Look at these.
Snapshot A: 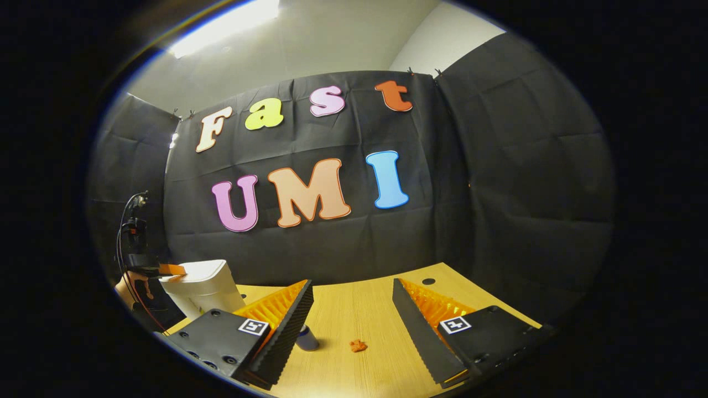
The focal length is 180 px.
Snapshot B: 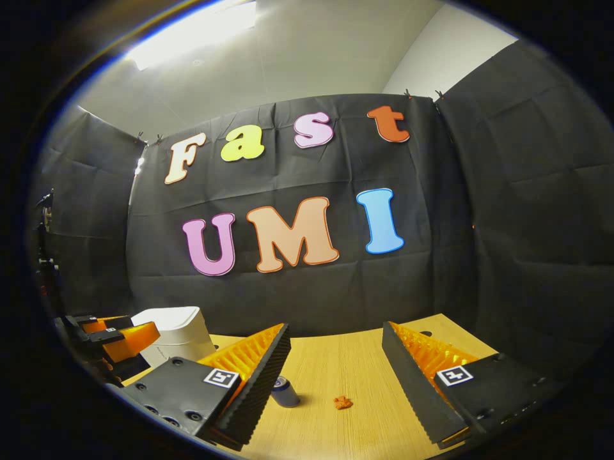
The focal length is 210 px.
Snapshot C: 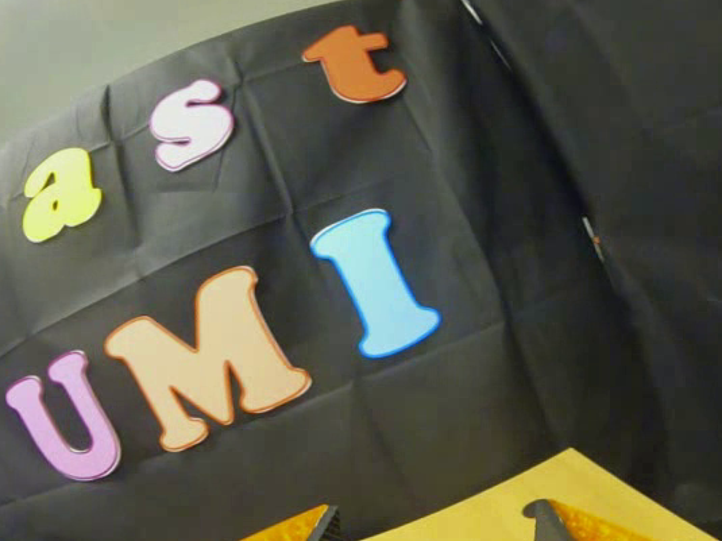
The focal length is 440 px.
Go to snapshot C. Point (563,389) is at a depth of nine hundred six millimetres.
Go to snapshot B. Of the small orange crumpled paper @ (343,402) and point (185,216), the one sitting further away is point (185,216).
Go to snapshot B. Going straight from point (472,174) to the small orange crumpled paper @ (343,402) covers one thousand two hundred fifty-three millimetres.
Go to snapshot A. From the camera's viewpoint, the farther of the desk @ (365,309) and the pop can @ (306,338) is the desk.
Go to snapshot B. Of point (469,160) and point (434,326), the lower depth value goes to point (434,326).
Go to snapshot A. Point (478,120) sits seven hundred fifteen millimetres from the camera.
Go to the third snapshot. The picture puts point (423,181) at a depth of nine hundred eighty-eight millimetres.
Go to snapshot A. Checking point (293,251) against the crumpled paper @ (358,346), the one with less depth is the crumpled paper @ (358,346).
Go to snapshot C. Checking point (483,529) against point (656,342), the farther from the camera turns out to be point (656,342).
